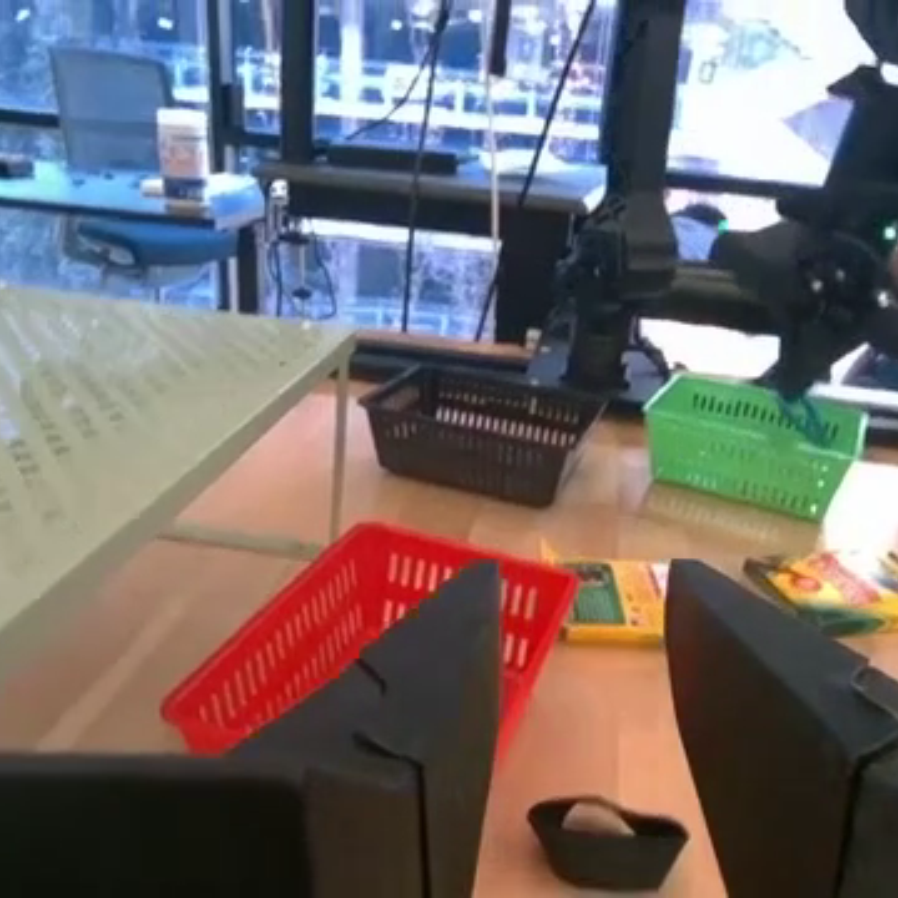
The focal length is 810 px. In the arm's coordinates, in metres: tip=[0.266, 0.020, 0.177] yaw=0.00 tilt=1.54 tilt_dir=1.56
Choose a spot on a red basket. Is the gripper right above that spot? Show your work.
Red basket: pixel (385, 564)
Where the gripper would land: (536, 876)
Error right in the picture ~ -0.054 m
Error up in the picture ~ 0.254 m
Picture right, in the arm's axes = (cos(yaw), sin(yaw)) = (cos(0.00), sin(0.00)) = (1.000, 0.000)
Picture up, in the arm's axes = (-sin(yaw), cos(yaw)) = (0.000, 1.000)
Move = error right * picture right + error up * picture up = -0.054 * (1.000, 0.000) + 0.254 * (0.000, 1.000) = (-0.054, 0.254) m
Target = tip + move = (0.266, 0.020) + (-0.054, 0.254) = (0.212, 0.274) m
Distance to move = sqrt((-0.054)**2 + 0.254**2) = 0.260 m
Lined up (within 0.02 m)? 0.260 >= 0.02, so no
